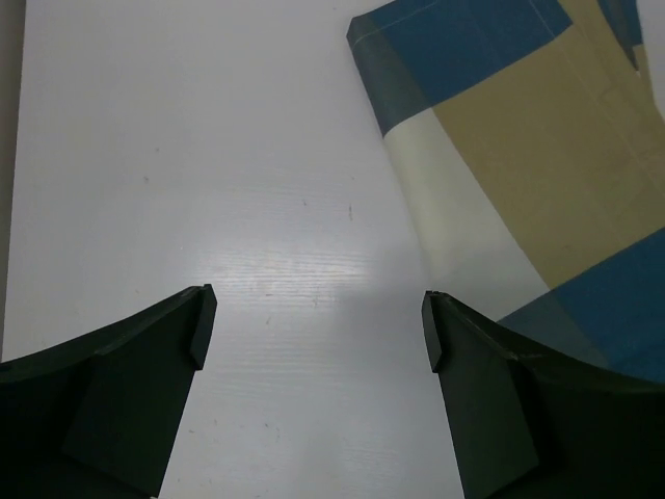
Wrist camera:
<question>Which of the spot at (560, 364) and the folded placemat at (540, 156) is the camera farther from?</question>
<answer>The folded placemat at (540, 156) is further away.</answer>
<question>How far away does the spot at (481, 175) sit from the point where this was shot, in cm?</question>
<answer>38.2 cm or so.</answer>
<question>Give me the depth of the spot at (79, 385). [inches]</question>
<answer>Roughly 3.0 in.</answer>
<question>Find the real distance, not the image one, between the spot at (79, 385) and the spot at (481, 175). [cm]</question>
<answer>~37.2 cm</answer>
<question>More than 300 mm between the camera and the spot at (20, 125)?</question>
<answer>yes</answer>
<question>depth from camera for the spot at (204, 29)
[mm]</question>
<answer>It's roughly 426 mm from the lens.</answer>
